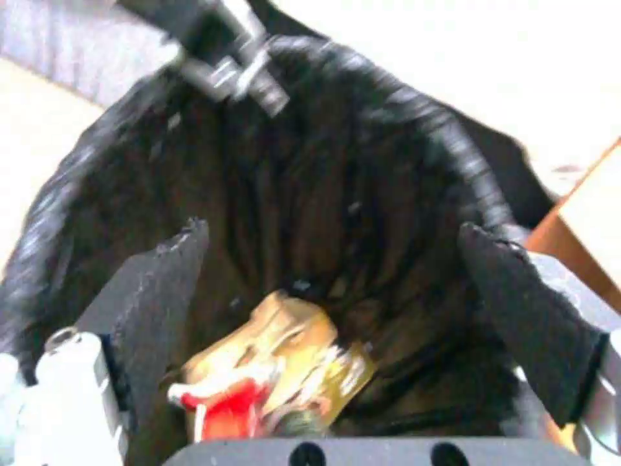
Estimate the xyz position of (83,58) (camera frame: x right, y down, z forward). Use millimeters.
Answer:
(-435, -251, 594)

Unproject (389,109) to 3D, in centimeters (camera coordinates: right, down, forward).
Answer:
(5.7, -6.7, 22.6)

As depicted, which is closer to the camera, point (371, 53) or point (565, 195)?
point (371, 53)

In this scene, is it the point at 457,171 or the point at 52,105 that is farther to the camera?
the point at 52,105

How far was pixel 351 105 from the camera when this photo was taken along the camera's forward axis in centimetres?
23.6

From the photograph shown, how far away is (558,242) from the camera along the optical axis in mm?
705

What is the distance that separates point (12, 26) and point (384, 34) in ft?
2.195

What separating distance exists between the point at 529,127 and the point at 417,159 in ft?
1.743

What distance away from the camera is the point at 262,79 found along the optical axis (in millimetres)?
221

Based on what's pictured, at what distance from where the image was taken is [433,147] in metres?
0.215

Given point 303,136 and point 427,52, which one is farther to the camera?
point 427,52

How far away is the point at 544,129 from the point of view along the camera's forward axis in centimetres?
60.6

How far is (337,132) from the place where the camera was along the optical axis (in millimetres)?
251

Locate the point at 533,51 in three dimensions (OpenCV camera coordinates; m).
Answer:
(0.368, -0.225, 0.512)

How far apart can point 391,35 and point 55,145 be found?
594mm

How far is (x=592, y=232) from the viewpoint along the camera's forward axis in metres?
0.611

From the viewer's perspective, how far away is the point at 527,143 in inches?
25.48

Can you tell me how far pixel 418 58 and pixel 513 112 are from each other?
20.9cm

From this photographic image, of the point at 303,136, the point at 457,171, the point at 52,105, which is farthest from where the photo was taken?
the point at 52,105

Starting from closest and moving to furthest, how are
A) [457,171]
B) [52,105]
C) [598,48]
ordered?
[457,171] < [598,48] < [52,105]

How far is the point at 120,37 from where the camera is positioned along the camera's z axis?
56.4 cm

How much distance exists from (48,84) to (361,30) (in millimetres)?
608

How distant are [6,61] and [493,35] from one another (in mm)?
887
